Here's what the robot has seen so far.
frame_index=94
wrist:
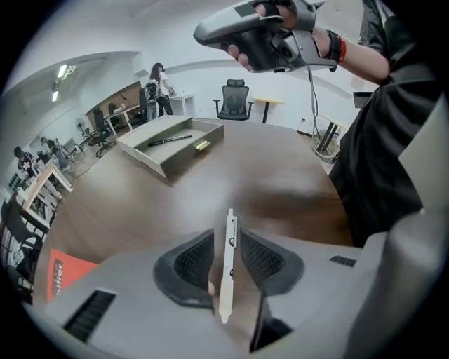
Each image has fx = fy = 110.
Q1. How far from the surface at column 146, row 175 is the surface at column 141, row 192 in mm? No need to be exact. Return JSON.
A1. {"answer_mm": 49}

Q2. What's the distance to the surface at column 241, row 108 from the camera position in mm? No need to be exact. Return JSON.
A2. {"answer_mm": 1795}

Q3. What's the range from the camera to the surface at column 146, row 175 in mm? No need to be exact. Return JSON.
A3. {"answer_mm": 211}

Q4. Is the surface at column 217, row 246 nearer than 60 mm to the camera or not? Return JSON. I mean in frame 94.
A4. {"answer": false}

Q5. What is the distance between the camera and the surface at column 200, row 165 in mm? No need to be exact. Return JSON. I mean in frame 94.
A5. {"answer_mm": 235}

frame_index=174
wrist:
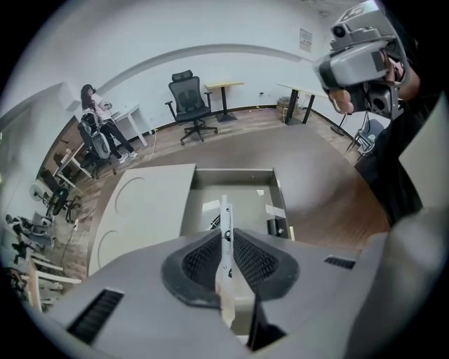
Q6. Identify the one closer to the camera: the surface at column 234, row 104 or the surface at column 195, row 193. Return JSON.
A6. {"answer": "surface at column 195, row 193"}

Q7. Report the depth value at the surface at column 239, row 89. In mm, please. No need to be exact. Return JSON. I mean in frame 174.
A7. {"answer_mm": 1914}

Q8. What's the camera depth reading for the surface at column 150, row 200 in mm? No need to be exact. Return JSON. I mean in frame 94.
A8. {"answer_mm": 170}

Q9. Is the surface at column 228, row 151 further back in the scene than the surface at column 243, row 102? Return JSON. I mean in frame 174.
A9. {"answer": false}

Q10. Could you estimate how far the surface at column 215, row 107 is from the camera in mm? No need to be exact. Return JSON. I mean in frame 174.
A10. {"answer_mm": 2078}

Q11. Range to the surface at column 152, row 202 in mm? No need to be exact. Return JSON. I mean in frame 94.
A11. {"answer_mm": 166}

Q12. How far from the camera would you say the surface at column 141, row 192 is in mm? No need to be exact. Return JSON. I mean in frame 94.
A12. {"answer_mm": 180}

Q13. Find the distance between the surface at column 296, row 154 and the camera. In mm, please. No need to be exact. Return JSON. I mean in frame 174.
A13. {"answer_mm": 249}

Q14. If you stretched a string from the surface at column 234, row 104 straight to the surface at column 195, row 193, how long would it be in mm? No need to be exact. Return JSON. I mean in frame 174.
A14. {"answer_mm": 2636}

